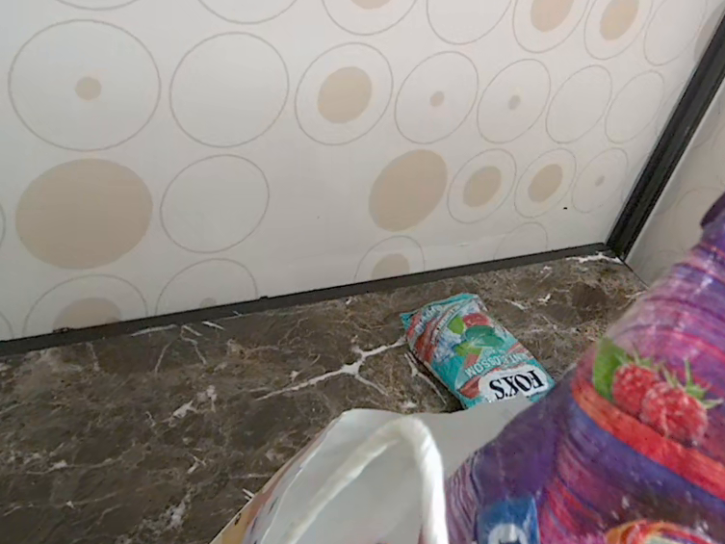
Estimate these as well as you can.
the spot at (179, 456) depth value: 54 centimeters
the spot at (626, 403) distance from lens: 14 centimeters
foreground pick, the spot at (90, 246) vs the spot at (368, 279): The spot at (90, 246)
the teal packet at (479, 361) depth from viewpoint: 64 centimeters
